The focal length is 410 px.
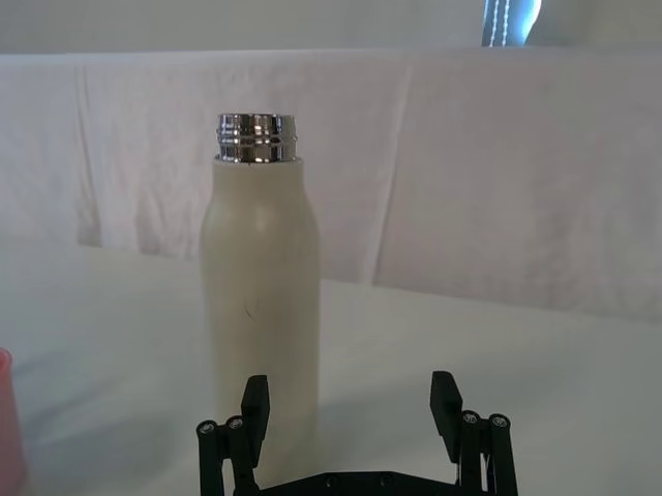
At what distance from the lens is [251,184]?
197mm

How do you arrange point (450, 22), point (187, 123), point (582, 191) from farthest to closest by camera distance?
point (450, 22)
point (187, 123)
point (582, 191)

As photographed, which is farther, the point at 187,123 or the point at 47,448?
the point at 187,123

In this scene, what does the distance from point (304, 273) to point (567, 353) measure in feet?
1.078

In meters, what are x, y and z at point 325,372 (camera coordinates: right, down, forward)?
(-0.009, 0.108, 0.374)

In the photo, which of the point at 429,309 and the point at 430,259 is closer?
the point at 429,309

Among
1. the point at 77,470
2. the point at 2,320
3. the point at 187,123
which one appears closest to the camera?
the point at 77,470

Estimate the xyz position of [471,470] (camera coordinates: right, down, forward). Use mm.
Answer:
(47, 74, 138)

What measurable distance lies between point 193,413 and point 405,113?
42.7 centimetres

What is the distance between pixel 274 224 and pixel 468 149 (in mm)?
399

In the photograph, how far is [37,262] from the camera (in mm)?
615

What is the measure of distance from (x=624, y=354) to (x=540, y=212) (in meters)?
0.197

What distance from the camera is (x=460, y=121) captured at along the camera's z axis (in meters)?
0.515

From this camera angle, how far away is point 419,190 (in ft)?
1.820

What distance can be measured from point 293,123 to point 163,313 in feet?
1.145

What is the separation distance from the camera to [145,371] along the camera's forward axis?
370mm

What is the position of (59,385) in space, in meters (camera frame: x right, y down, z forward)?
(-0.237, 0.114, 0.348)

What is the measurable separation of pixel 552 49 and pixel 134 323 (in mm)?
576

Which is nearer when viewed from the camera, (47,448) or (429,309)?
(47,448)

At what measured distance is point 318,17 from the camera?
73.6cm

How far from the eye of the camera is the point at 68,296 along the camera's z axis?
1.691 feet

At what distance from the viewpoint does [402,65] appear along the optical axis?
0.513m

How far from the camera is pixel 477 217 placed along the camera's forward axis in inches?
21.50
